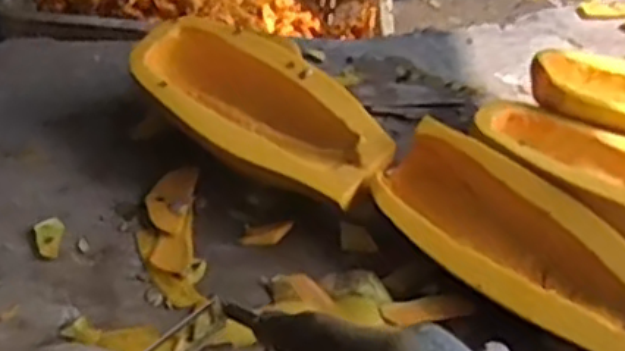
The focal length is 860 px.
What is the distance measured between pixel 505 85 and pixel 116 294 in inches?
18.52

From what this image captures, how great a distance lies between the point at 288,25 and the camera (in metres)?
1.323

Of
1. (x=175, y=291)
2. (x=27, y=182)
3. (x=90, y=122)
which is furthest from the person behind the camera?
(x=90, y=122)

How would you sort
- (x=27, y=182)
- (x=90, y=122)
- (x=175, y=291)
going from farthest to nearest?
(x=90, y=122) > (x=27, y=182) > (x=175, y=291)

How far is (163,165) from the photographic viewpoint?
732mm

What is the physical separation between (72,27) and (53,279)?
55.6cm

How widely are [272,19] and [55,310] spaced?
81.6 centimetres

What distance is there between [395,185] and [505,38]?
12.36 inches

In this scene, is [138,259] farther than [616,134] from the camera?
No

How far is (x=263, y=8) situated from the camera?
1.329 metres

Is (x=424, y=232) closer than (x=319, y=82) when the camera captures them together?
Yes

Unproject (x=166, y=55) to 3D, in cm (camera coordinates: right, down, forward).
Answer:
(-12.9, -10.6, 75.4)

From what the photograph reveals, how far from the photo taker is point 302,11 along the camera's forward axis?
52.69 inches

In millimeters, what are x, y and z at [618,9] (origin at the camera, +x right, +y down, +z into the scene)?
(358, -194, 1034)

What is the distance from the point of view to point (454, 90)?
878 mm

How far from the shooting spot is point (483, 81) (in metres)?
0.891

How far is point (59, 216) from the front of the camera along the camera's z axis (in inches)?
26.54

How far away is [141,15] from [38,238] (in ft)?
1.985

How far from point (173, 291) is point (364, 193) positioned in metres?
0.174

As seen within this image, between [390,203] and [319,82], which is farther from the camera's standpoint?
[319,82]

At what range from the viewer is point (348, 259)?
676 mm

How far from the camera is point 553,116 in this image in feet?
2.494

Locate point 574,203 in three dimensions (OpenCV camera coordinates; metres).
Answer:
(0.195, 0.021, 0.656)
